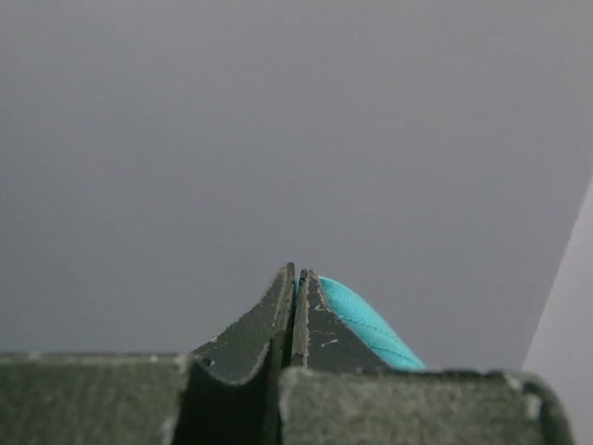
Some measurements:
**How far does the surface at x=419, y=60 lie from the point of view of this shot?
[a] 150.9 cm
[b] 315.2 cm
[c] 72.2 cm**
c

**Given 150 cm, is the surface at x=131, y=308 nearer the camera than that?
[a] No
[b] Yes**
b

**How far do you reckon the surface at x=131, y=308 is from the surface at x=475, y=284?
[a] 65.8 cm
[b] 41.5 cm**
a

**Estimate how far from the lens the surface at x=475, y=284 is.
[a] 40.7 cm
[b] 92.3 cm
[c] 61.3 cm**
b

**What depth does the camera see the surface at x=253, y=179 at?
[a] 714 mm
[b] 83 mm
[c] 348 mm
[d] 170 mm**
a

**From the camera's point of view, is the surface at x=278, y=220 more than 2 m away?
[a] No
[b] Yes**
a

